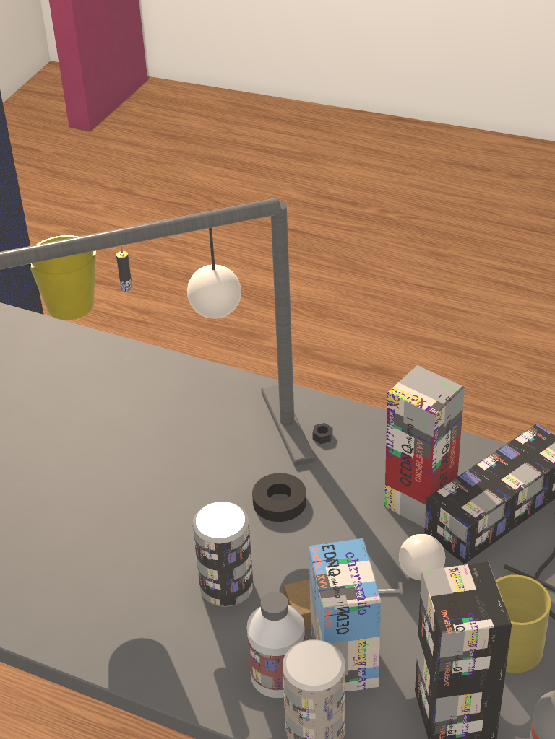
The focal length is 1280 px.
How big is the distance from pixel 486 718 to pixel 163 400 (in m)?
0.705

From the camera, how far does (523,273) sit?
11.634 ft

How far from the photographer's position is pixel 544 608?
145.7cm

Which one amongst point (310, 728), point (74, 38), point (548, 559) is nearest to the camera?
point (310, 728)

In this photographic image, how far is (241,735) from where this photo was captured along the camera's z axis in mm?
1416

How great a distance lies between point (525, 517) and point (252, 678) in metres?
0.424

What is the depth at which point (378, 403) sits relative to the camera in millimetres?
3156

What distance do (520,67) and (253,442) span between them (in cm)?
255.0

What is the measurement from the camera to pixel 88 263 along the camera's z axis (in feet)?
4.947

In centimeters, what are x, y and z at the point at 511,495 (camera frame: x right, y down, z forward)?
(29.0, 15.7, 159.1)

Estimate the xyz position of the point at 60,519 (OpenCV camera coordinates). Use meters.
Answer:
(-0.284, 0.196, 1.677)

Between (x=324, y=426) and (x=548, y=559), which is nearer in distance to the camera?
(x=548, y=559)

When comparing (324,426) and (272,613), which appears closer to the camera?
(272,613)

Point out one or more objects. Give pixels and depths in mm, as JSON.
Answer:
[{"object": "hex key", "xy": [393, 590], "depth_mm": 1560}]

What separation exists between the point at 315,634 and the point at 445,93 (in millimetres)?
2947

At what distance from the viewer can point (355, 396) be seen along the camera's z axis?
10.424 ft

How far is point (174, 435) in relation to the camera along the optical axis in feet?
5.880

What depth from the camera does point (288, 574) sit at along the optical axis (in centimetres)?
159.2
